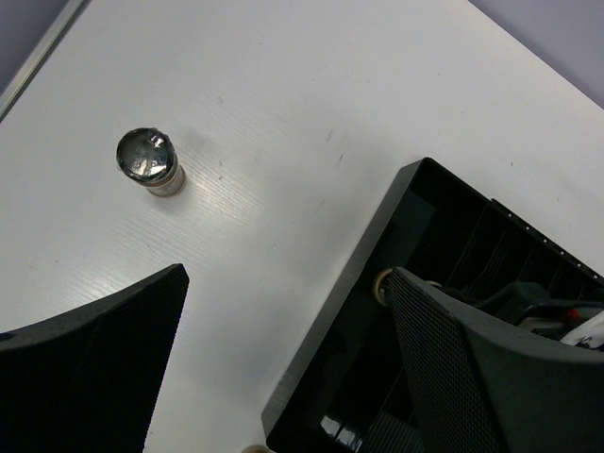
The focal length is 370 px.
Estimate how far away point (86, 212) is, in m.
0.352
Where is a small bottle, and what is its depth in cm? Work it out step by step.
Location: (147, 159)
Opposite edges: (125, 174), (174, 153)
Size in pixels = √((174 - 125)² + (174 - 153)²) = 53 px
Real size ≈ 3.8 cm
Depth = focal length · real size / size in pixels = 370 · 3.8 / 53 = 26.5 cm
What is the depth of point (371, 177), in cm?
41.3
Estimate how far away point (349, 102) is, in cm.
41.0
